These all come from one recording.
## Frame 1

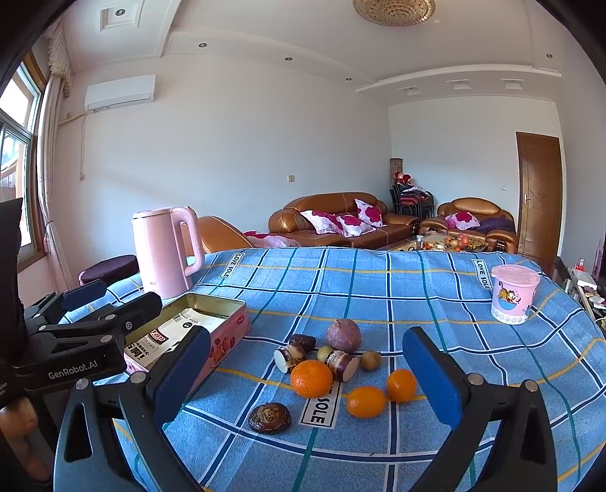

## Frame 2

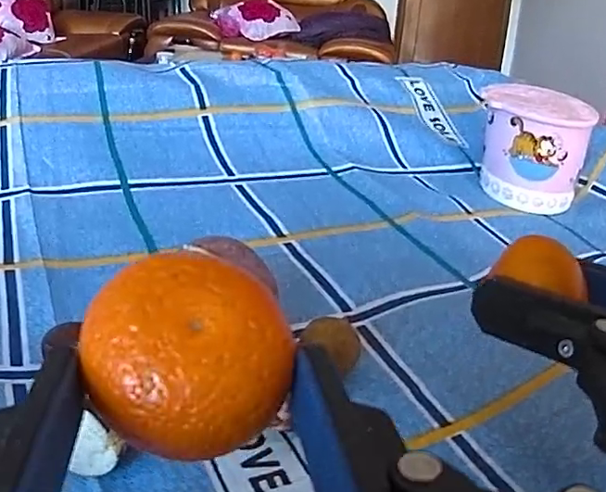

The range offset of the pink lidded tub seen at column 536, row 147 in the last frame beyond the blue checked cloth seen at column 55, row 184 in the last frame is 71 millimeters.
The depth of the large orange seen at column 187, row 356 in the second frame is 104 millimeters.
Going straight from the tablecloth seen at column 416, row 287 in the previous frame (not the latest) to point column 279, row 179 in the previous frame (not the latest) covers 2652 millimeters.
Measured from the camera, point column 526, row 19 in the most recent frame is 3824 millimeters away.
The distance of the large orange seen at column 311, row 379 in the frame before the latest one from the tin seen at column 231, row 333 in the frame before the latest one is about 150 millimeters.
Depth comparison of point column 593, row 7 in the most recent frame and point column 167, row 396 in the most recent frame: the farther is point column 593, row 7 in the most recent frame.
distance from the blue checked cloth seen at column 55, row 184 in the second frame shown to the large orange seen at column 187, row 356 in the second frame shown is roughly 276 millimeters
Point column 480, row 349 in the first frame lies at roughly 250 millimeters from the camera.
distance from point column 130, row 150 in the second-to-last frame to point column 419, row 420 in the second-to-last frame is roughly 2700 millimeters
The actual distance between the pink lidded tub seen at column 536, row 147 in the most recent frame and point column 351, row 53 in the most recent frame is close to 3001 millimeters.
